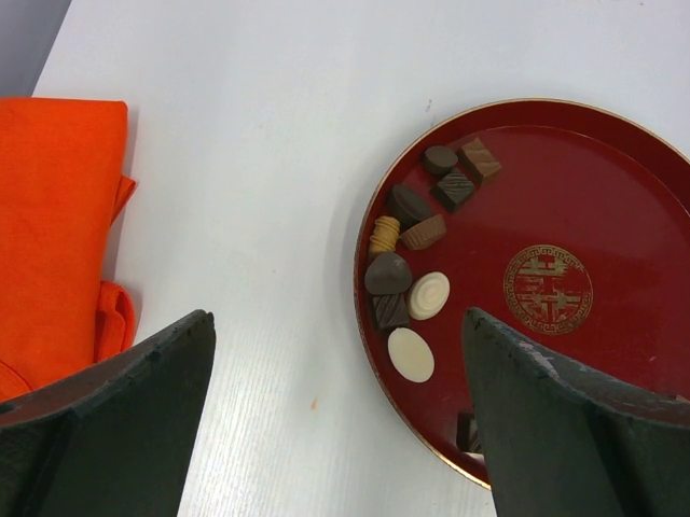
Question: Compute the norm of the vector from the point at (560, 414) to the point at (528, 111).
[A] 9.8 inches
[B] 13.9 inches
Answer: B

Question: Compute the norm of the vector from the point at (309, 166) to the point at (620, 460).
[A] 28.1 inches
[B] 13.2 inches
Answer: B

Question: Compute the norm of the vector from the point at (567, 171) to the point at (314, 201).
[A] 3.9 inches
[B] 8.3 inches
Answer: B

Question: Distance from camera to the point at (309, 166) minus distance to the point at (620, 460): what is it?
[A] 18.1 inches
[B] 12.3 inches
Answer: B

Question: For this image, determine the depth of the point at (560, 414).
[A] 3.2 inches
[B] 5.4 inches
Answer: A

Question: Is the point at (567, 171) more distant from the camera than 30 inches?
[A] No
[B] Yes
Answer: A

Question: What distance is the point at (250, 163) from the camera at?
[A] 46.0 inches
[B] 8.4 inches
[C] 14.8 inches
[D] 26.1 inches
Answer: C

Question: Estimate how far from the lens the point at (528, 111) is.
[A] 9.1 inches
[B] 15.0 inches
Answer: B

